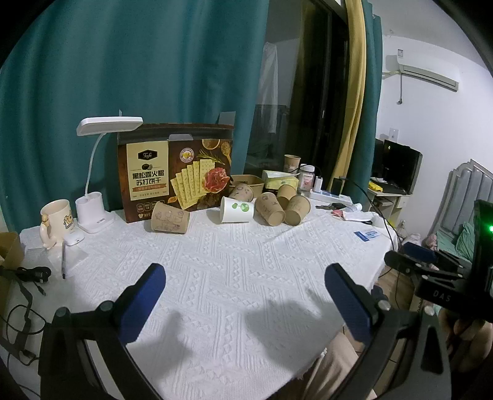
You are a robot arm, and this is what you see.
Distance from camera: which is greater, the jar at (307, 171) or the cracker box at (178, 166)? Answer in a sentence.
Comparing the cracker box at (178, 166) and the jar at (307, 171), the more distant object is the jar.

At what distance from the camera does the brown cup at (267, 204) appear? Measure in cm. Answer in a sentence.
The z-distance from the camera to the brown cup at (267, 204) is 52.2 cm.

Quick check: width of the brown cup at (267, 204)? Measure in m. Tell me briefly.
In reality, the brown cup at (267, 204) is 0.059 m wide.

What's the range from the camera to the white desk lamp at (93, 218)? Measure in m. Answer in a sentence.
From the lens, the white desk lamp at (93, 218) is about 0.391 m away.

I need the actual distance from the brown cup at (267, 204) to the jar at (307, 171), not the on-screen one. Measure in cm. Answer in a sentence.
The distance from the brown cup at (267, 204) to the jar at (307, 171) is 35.6 cm.

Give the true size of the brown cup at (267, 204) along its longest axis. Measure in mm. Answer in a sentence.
The longest measurement of the brown cup at (267, 204) is around 96 mm.

